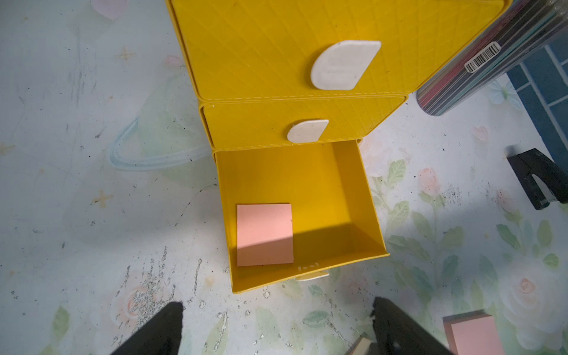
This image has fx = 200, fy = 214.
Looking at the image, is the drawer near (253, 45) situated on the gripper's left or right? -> Left.
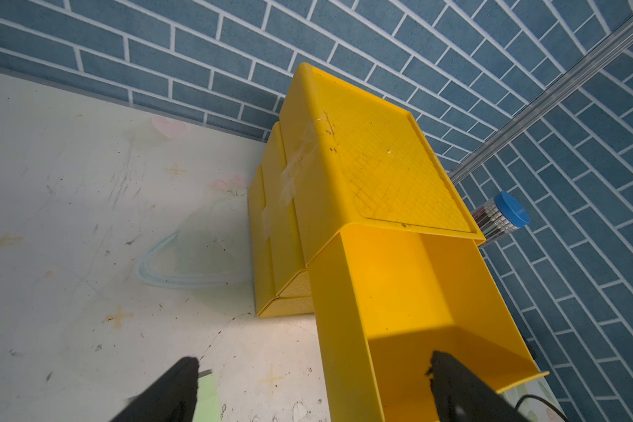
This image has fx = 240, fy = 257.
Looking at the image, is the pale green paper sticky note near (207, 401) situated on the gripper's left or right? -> Left.
